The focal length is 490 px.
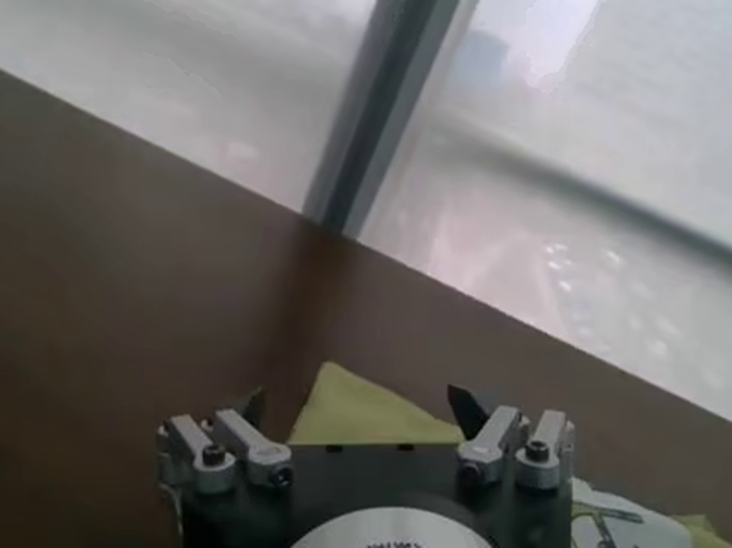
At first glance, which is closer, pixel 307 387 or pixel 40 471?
pixel 40 471

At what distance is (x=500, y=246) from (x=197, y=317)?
0.505 meters

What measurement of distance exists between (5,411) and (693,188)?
786 mm

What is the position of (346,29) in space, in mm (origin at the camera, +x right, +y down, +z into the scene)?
(-27, -331, 668)

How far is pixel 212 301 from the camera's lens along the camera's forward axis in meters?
0.393

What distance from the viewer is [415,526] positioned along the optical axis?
131 mm

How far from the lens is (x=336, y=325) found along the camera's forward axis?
428mm

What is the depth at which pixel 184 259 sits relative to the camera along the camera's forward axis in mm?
432

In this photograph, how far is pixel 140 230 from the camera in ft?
1.470

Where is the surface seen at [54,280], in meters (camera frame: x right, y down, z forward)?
(-0.228, 0.005, 0.343)

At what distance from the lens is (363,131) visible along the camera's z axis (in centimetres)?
71.0

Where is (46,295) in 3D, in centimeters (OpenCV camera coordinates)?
(-22.2, 1.5, 32.6)

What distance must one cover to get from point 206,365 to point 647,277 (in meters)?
0.655

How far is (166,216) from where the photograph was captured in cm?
49.0

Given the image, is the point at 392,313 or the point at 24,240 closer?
the point at 24,240

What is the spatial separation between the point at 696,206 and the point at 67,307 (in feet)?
2.478

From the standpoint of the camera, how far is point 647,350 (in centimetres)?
76.6

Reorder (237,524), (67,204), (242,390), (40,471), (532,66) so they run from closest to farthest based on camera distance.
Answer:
(237,524)
(40,471)
(242,390)
(67,204)
(532,66)

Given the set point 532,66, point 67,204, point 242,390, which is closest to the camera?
point 242,390

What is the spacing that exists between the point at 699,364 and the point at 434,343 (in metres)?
0.534

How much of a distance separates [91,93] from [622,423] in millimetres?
826

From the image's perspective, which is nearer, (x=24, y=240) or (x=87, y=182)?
(x=24, y=240)

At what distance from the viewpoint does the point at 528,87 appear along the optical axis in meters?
0.666
